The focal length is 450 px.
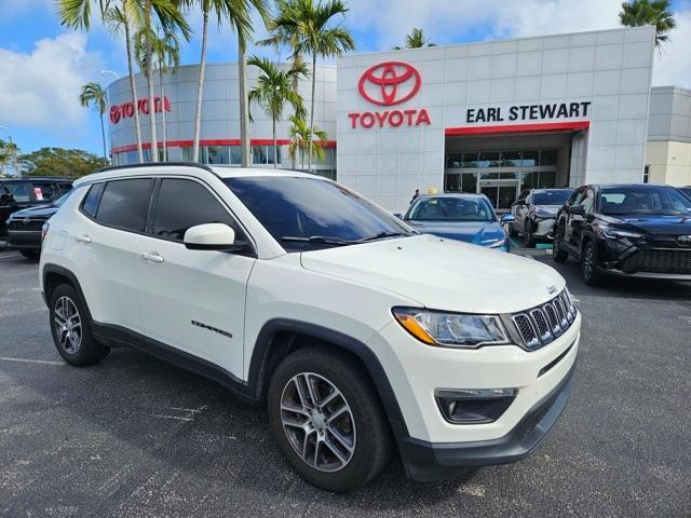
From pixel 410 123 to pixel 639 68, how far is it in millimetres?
10344

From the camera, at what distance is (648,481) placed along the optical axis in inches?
98.2

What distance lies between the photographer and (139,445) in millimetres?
2867

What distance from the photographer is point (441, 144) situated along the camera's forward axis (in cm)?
2264

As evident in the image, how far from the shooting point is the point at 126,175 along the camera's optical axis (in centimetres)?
364

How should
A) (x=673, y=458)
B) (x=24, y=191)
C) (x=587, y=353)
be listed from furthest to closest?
1. (x=24, y=191)
2. (x=587, y=353)
3. (x=673, y=458)

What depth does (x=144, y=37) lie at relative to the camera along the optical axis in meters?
14.3

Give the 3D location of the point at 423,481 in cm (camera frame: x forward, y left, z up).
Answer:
(226, -39, -111)

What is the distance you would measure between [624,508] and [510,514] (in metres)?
0.59

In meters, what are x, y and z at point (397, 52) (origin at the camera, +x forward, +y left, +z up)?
(22.41, -2.60, 10.25)

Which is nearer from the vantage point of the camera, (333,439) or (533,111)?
(333,439)

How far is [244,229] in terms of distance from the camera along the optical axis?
8.77 feet

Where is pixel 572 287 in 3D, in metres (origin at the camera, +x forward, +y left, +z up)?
(7.59, -3.81, -0.48)

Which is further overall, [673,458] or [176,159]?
[176,159]

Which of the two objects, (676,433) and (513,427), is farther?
(676,433)

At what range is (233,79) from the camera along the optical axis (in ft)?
92.7

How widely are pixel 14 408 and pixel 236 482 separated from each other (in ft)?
6.83

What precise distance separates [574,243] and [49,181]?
13.4 metres

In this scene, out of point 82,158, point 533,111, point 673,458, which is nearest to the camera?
point 673,458

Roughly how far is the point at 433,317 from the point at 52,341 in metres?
4.68

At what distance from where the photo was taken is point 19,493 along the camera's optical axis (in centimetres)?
239

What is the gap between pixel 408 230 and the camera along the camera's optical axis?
11.9 feet

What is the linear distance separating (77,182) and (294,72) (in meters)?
19.1
